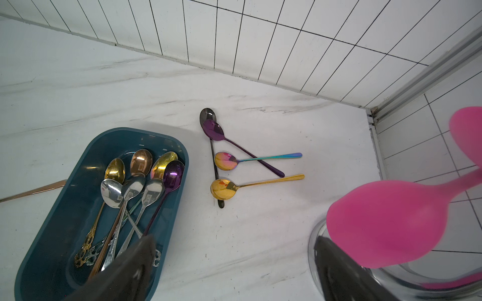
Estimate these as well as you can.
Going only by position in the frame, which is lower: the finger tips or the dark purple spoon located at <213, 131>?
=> The finger tips.
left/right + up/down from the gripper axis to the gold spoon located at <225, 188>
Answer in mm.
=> Left by 19 mm, then down by 115 mm.
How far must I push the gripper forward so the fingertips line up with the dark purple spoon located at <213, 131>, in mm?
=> Roughly 290 mm.
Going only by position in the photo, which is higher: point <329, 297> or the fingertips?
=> The fingertips.
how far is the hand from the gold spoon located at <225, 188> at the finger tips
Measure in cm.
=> Roughly 23 cm.
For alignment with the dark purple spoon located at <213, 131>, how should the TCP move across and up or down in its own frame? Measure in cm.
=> Left by 5 cm, then down by 4 cm.
